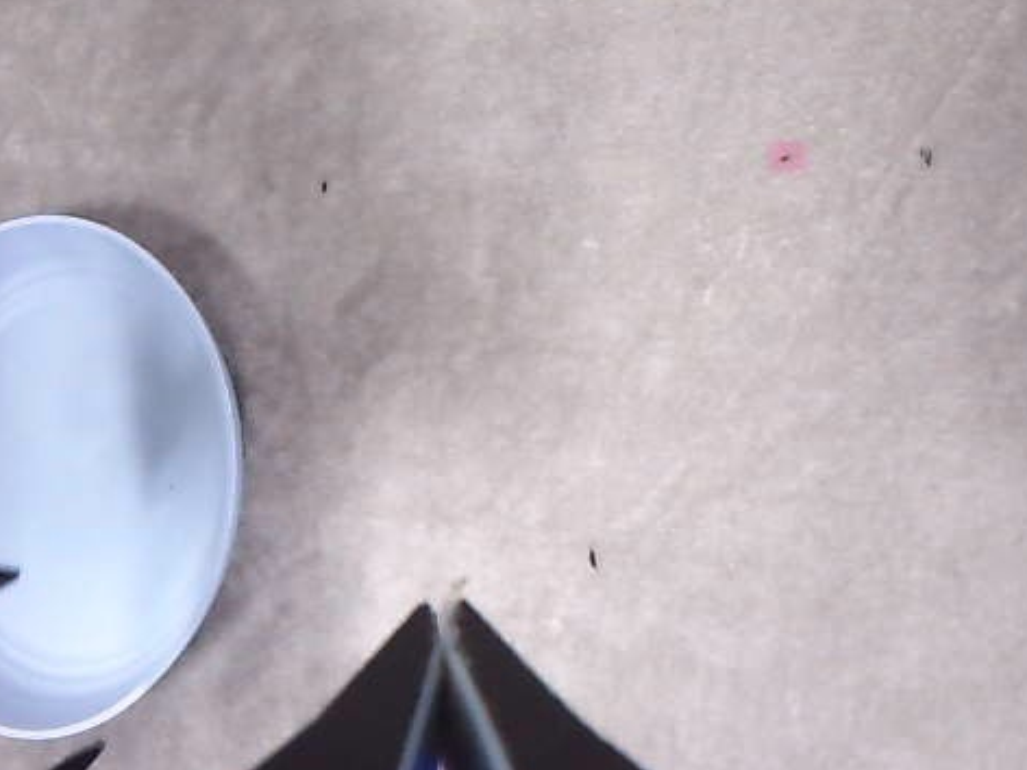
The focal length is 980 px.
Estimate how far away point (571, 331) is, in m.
0.316
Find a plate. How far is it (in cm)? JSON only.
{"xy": [51, 431], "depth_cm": 41.0}
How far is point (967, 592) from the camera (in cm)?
26.7
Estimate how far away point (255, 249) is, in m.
0.369
